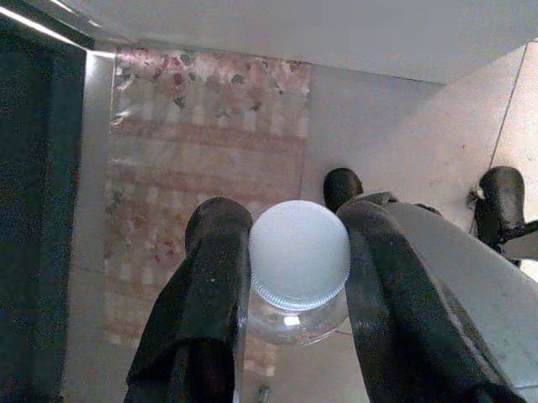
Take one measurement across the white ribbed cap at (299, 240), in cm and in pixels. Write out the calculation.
True size: about 2.8 cm
Edge pixels: (299, 201), (299, 310)
Size in pixels = 310 - 201 = 109 px
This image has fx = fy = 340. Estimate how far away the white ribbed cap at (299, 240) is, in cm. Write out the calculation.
Distance = focal length * true size / size in pixels = 340 * 2.8 / 109 = 8.7 cm
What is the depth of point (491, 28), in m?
0.37
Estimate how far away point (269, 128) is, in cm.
64.0
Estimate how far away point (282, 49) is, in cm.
55.9
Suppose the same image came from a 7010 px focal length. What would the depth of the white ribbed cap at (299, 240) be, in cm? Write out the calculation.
Distance = focal length * true size / size in pixels = 7010 * 2.8 / 109 = 180.1 cm
